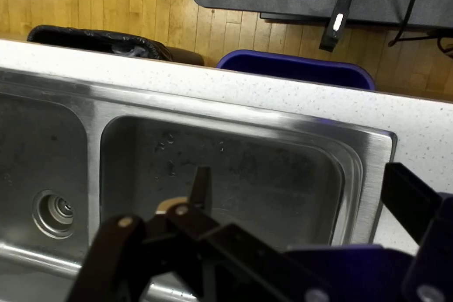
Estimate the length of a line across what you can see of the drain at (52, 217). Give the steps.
True size ≈ 10.6 cm
Opposite edges: (52, 191), (52, 237)
Size in pixels = 237 - 191 = 46 px
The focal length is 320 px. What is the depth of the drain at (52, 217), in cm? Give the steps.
Distance = focal length · true size / size in pixels = 320 · 10.6 / 46 = 73.7 cm
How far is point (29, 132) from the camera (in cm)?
64.7
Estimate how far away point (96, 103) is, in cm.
46.7
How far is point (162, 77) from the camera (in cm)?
43.6
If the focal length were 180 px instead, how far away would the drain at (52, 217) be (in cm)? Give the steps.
Distance = focal length · true size / size in pixels = 180 · 10.6 / 46 = 41.5 cm
